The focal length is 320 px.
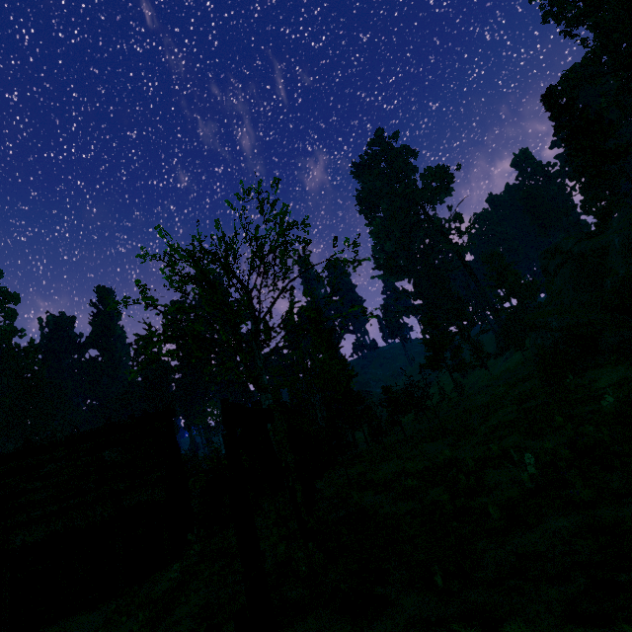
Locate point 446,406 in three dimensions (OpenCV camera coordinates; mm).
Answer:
(22541, 15566, 54438)

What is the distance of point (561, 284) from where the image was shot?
3102 centimetres

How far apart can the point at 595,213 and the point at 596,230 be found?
1347cm

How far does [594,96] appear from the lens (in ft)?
252

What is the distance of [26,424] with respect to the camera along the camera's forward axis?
56.4 m

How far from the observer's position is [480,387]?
37.7 m

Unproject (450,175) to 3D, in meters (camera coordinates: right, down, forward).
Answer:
(27.89, -29.11, 65.38)

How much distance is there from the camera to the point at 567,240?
3491 centimetres

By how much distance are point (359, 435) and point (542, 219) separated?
63.2 metres

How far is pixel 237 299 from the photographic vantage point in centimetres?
2058

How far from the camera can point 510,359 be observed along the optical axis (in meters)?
48.0

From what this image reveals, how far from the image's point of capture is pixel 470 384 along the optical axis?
2302 inches

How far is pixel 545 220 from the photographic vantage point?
71.1 m

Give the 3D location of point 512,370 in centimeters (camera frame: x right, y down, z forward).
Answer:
(2291, 641, 3694)
